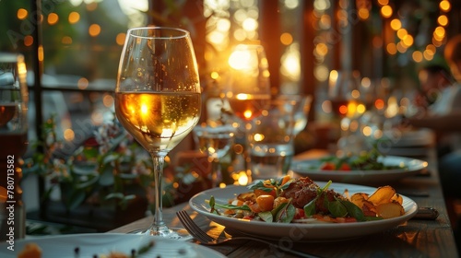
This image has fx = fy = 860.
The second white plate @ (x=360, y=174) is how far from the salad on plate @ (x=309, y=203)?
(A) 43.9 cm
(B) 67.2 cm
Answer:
A
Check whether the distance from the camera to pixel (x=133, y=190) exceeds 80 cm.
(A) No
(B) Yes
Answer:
B
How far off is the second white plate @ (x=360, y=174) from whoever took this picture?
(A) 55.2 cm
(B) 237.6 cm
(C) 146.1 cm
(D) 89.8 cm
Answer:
C
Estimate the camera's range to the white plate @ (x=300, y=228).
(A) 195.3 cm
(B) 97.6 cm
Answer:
B
